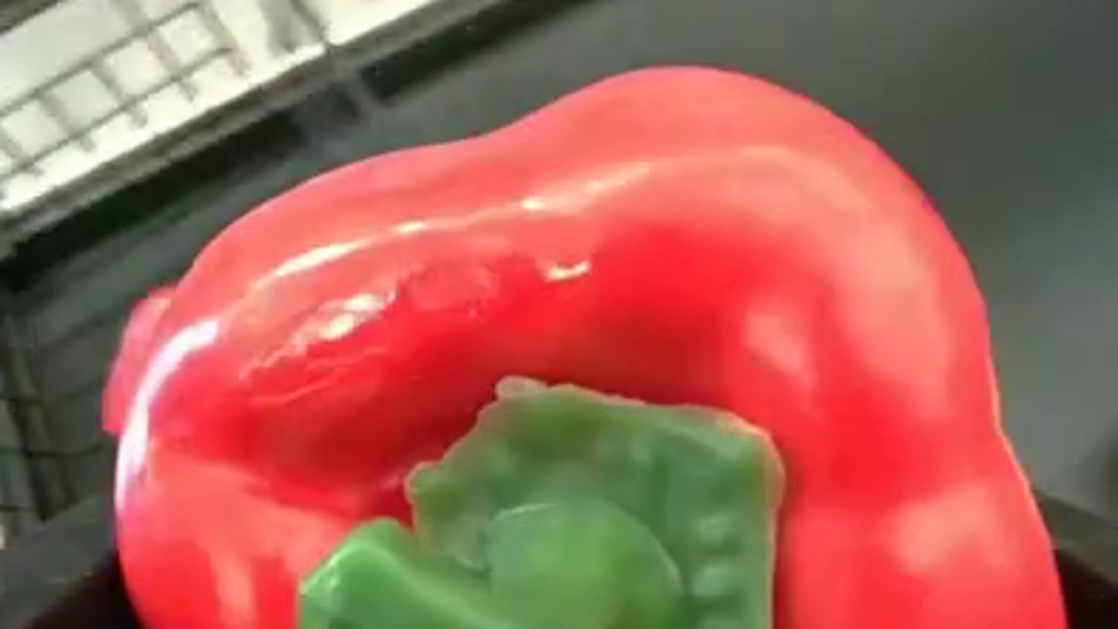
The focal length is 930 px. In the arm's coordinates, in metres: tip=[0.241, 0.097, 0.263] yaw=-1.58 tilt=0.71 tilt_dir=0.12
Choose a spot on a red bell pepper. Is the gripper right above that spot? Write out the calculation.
Red bell pepper: pixel (638, 340)
Going straight down, the gripper lands at: (559, 483)
Gap right in the picture ≈ 0.007 m
Gap up in the picture ≈ 0.002 m
Picture right, in the arm's axes = (cos(yaw), sin(yaw)) = (cos(-1.58), sin(-1.58)) = (-0.009, -1.000)
Picture up, in the arm's axes = (-sin(yaw), cos(yaw)) = (1.000, -0.009)
Move = gap right × picture right + gap up × picture up = 0.007 × (-0.009, -1.000) + 0.002 × (1.000, -0.009) = (0.002, -0.007) m
New position = tip + move = (0.241, 0.097) + (0.002, -0.007) = (0.243, 0.090) m
Length of the move = √(0.002² + (-0.007)²) = 0.007 m
Lined up (within 0.02 m)? 0.007 < 0.02, so yes
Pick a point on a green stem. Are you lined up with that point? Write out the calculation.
Green stem: pixel (539, 567)
Going straight down, the gripper lands at: (559, 483)
Gap right in the picture ≈ -0.001 m
Gap up in the picture ≈ -0.014 m
Picture right, in the arm's axes = (cos(yaw), sin(yaw)) = (cos(-1.58), sin(-1.58)) = (-0.009, -1.000)
Picture up, in the arm's axes = (-sin(yaw), cos(yaw)) = (1.000, -0.009)
Move = gap right × picture right + gap up × picture up = -0.001 × (-0.009, -1.000) + (-0.014) × (1.000, -0.009) = (-0.014, 0.001) m
New position = tip + move = (0.241, 0.097) + (-0.014, 0.001) = (0.227, 0.098) m
Length of the move = √((-0.014)² + 0.001²) = 0.014 m
Lined up (within 0.02 m)? 0.014 < 0.02, so yes
